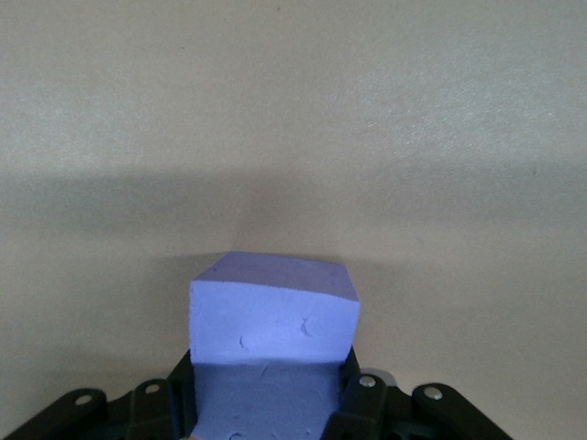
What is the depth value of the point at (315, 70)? 16.4cm.
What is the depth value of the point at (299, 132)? 16.9cm.
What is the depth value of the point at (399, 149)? 17.0cm.
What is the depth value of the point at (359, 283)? 18.2cm.
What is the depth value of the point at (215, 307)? 12.0cm.
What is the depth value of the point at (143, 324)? 18.5cm.
